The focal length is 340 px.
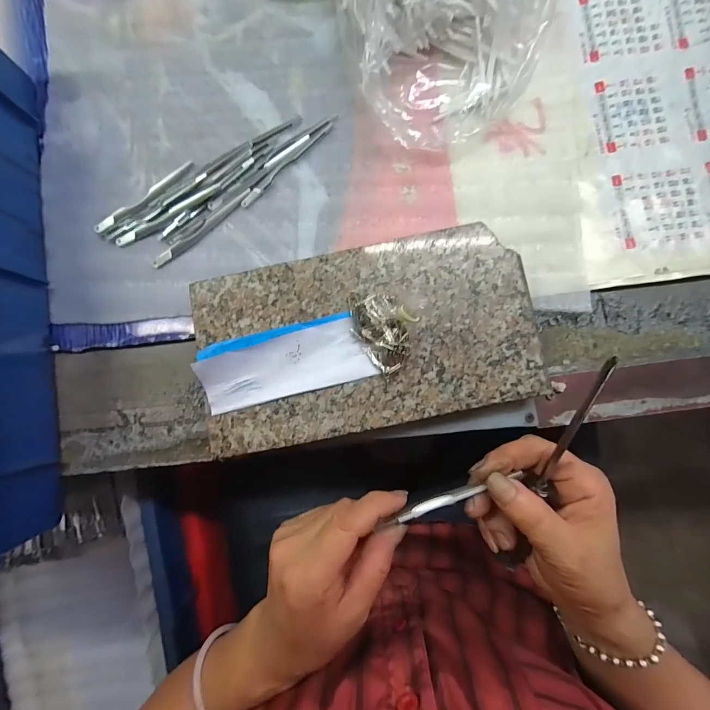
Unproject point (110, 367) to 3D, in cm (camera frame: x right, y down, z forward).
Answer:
(-20.7, 1.0, 28.7)

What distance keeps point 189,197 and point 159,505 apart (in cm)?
35.8

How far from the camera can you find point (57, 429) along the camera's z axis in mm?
281

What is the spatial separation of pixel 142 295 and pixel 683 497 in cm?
124.3

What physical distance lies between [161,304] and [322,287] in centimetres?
14.5

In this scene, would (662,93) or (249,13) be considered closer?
(662,93)

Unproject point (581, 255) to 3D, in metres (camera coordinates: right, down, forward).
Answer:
(0.178, -0.078, 0.266)

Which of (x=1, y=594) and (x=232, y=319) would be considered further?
(x=1, y=594)

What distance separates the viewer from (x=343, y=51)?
11.51 inches

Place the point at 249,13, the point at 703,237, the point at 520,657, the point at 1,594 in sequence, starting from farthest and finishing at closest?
the point at 1,594 > the point at 249,13 > the point at 703,237 > the point at 520,657

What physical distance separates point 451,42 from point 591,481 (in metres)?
0.35

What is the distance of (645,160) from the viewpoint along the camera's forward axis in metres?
0.28

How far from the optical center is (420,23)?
0.27 metres

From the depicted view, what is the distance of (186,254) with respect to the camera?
0.29 m

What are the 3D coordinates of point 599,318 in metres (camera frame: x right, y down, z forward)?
(0.193, -0.029, 0.267)

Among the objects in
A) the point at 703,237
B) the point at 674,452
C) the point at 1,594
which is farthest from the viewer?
the point at 674,452

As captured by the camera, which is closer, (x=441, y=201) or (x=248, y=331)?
(x=248, y=331)

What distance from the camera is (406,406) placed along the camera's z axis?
238 millimetres

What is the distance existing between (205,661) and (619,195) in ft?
1.59

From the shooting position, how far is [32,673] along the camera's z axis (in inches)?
17.13

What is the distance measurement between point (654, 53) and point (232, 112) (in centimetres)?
36.0

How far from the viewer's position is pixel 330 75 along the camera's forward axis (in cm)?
29.4

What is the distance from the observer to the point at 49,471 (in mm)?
269
